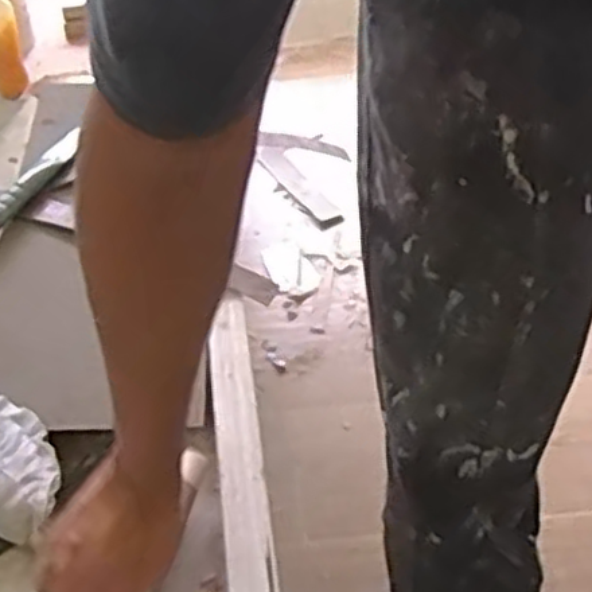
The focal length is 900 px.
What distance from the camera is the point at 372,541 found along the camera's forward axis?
1078mm

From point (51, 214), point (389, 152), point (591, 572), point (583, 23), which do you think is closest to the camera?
point (583, 23)

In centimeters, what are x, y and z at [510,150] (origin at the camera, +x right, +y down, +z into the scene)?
(11.9, -8.3, 51.0)

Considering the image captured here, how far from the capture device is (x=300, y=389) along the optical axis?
127.5 cm

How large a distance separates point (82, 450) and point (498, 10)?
1.603ft

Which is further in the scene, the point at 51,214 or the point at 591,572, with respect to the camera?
the point at 591,572

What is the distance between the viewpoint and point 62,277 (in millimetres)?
835

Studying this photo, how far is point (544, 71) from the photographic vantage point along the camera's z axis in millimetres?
490

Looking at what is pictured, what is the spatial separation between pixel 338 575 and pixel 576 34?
2.431 ft

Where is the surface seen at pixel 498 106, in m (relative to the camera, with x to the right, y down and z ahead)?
(0.110, -0.105, 0.497)

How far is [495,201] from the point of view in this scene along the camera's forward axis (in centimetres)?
52.5

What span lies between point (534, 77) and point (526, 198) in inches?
2.77

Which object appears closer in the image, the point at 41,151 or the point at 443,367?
the point at 443,367

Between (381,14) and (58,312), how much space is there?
0.451m

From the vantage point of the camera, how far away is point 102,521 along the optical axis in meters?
0.557

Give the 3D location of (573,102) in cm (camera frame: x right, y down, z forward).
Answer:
(15.3, -10.8, 50.6)

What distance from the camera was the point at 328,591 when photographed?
1.051m

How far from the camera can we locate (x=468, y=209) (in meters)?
0.530

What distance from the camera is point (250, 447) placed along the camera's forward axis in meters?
0.731

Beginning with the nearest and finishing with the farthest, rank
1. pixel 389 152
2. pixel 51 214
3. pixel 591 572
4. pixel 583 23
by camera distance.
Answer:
pixel 583 23, pixel 389 152, pixel 51 214, pixel 591 572

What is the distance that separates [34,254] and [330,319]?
0.578 meters

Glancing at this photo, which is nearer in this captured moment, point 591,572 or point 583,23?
point 583,23

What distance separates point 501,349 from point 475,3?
221 millimetres
